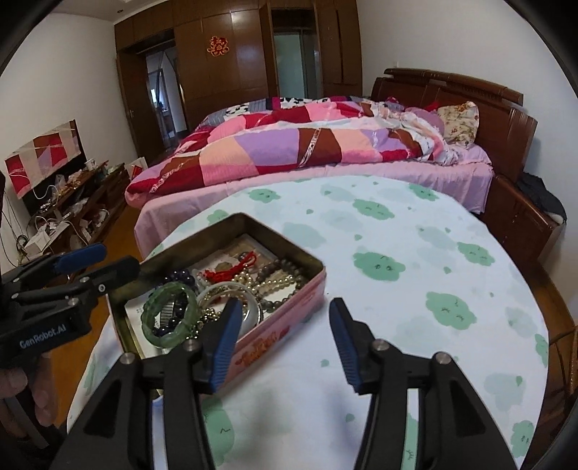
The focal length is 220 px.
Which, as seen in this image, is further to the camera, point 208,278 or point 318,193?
point 318,193

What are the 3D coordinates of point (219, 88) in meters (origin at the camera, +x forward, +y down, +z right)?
(2.404, -2.198, -0.872)

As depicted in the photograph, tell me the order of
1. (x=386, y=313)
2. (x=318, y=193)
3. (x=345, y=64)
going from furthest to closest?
(x=345, y=64), (x=318, y=193), (x=386, y=313)

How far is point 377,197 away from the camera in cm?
35.5

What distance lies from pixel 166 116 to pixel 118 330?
15.835 ft

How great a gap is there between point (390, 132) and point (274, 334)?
3.733ft

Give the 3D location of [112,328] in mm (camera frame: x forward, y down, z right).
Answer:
(197, 99, -206)

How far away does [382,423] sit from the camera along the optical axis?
4.0 centimetres

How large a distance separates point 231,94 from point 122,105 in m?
1.61

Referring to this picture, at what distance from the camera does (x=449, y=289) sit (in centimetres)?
20.7

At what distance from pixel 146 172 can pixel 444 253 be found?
104.7 cm

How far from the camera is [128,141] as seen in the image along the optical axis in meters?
2.34

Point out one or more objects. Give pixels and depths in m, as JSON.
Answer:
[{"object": "bench", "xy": [397, 235], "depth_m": 0.285}]

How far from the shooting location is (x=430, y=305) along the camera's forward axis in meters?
0.20

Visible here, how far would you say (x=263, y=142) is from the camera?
799 millimetres

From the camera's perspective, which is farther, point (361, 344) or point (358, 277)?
point (358, 277)

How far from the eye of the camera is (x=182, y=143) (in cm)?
117.9

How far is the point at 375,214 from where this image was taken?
1.060 feet
